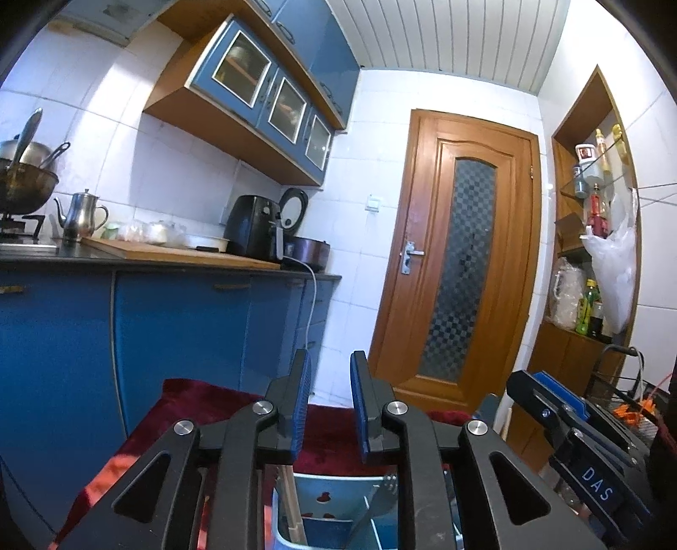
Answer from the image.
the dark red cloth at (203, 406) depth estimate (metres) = 0.34
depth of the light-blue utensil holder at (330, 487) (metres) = 0.14
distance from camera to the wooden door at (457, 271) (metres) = 1.30
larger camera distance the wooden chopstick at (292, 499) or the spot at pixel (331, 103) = spot at pixel (331, 103)
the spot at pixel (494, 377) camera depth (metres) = 1.22
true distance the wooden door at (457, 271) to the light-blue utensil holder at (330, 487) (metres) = 1.36
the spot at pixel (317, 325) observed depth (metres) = 1.44
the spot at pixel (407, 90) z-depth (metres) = 1.35
